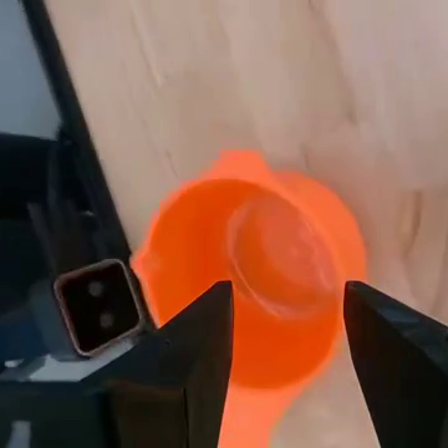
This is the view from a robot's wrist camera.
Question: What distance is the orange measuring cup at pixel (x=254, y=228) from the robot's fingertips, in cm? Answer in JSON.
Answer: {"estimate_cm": 7.8}

